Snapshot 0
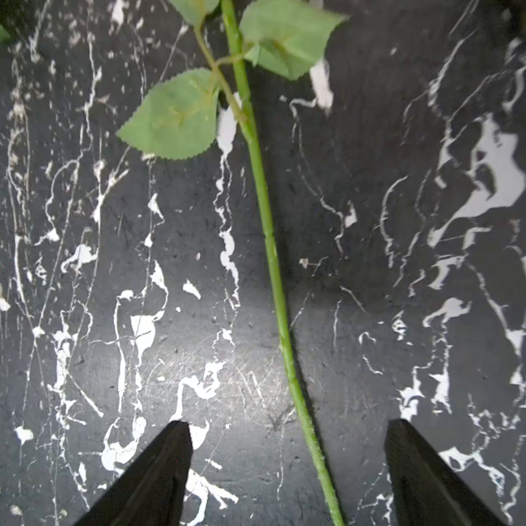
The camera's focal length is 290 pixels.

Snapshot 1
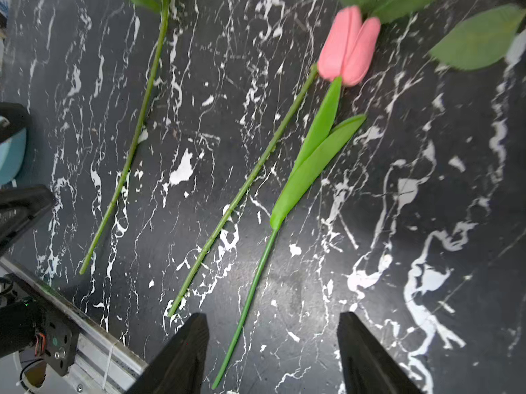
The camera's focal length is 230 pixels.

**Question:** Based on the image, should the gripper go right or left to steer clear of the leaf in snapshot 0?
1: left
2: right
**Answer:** 2: right

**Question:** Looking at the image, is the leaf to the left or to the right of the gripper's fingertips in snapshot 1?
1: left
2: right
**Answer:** 2: right

